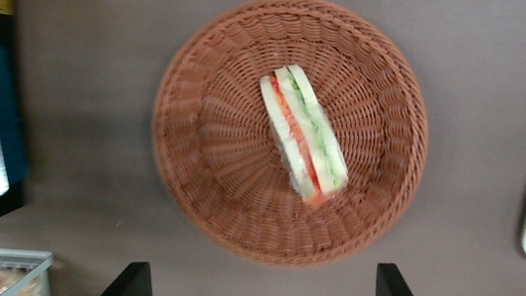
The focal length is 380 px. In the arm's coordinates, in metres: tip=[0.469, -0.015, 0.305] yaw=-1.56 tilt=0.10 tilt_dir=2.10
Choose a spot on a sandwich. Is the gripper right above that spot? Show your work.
Sandwich: at (305, 136)
Going straight down, the gripper lands at: (298, 157)
Offset right in the picture ~ 0.005 m
Offset up in the picture ~ 0.017 m
Picture right, in the arm's axes = (cos(yaw), sin(yaw)) = (cos(-1.56), sin(-1.56)) = (0.011, -1.000)
Picture up, in the arm's axes = (-sin(yaw), cos(yaw)) = (1.000, 0.011)
Move = offset right * picture right + offset up * picture up = 0.005 * (0.011, -1.000) + 0.017 * (1.000, 0.011) = (0.017, -0.005) m
New position = tip + move = (0.469, -0.015) + (0.017, -0.005) = (0.486, -0.020) m
Distance to move = sqrt(0.017**2 + (-0.005)**2) = 0.018 m
Lined up (within 0.02 m)? 0.018 < 0.02, so yes
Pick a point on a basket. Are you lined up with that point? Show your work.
Basket: at (219, 159)
Going straight down, the gripper lands at: (298, 157)
Offset right in the picture ~ -0.104 m
Offset up in the picture ~ -0.029 m
Picture right, in the arm's axes = (cos(yaw), sin(yaw)) = (cos(-1.56), sin(-1.56)) = (0.011, -1.000)
Picture up, in the arm's axes = (-sin(yaw), cos(yaw)) = (1.000, 0.011)
Move = offset right * picture right + offset up * picture up = -0.104 * (0.011, -1.000) + (-0.029) * (1.000, 0.011) = (-0.030, 0.104) m
New position = tip + move = (0.469, -0.015) + (-0.030, 0.104) = (0.439, 0.089) m
Distance to move = sqrt((-0.030)**2 + 0.104**2) = 0.108 m
Lined up (within 0.02 m)? 0.108 >= 0.02, so no
